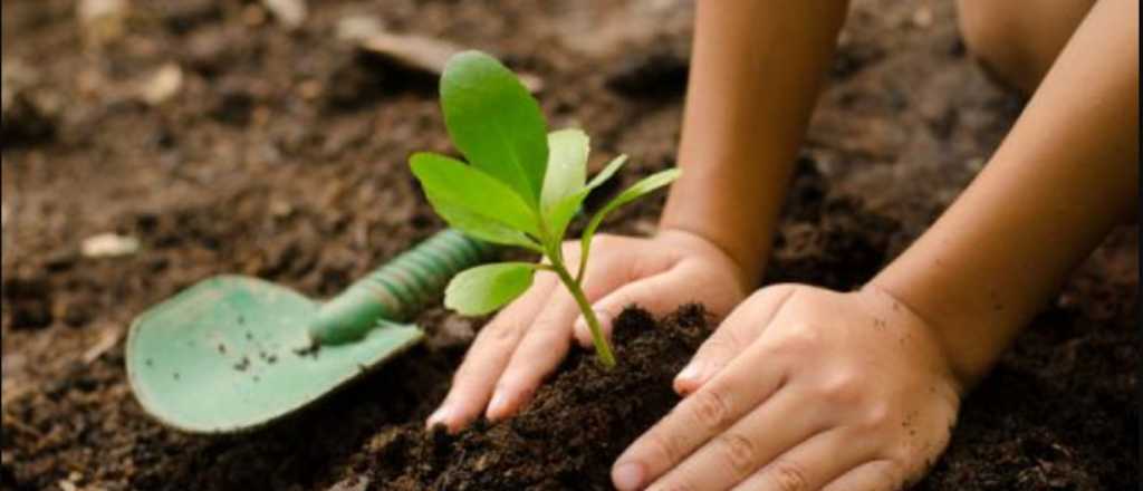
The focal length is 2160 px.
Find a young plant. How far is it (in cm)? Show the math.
Pixel: (515, 186)
Edge pixels: (462, 54), (608, 366)
Apparent span = √((608 - 462)² + (366 - 54)²) = 344 px
Real span ≈ 12.9 cm
Depth = focal length · real span / apparent span = 2160 · 12.9 / 344 = 81.0 cm
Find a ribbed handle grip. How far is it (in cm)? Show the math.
Pixel: (399, 288)
Edge pixels: (313, 336), (483, 242)
Apparent span = √((483 - 313)² + (336 - 242)²) = 194 px
Real span ≈ 9.0 cm
Depth = focal length · real span / apparent span = 2160 · 9.0 / 194 = 100.2 cm
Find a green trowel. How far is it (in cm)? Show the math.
Pixel: (278, 339)
Edge pixels: (134, 387), (490, 250)
Apparent span = √((490 - 134)² + (387 - 250)²) = 381 px
Real span ≈ 17.6 cm
Depth = focal length · real span / apparent span = 2160 · 17.6 / 381 = 99.8 cm
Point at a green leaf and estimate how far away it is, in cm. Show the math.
Pixel: (495, 123)
Edge pixels: (455, 55), (537, 208)
Apparent span = √((537 - 455)² + (208 - 55)²) = 174 px
Real span ≈ 6.5 cm
Depth = focal length · real span / apparent span = 2160 · 6.5 / 174 = 80.7 cm
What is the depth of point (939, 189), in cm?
114.2
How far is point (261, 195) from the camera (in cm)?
122.2
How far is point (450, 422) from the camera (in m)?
0.90
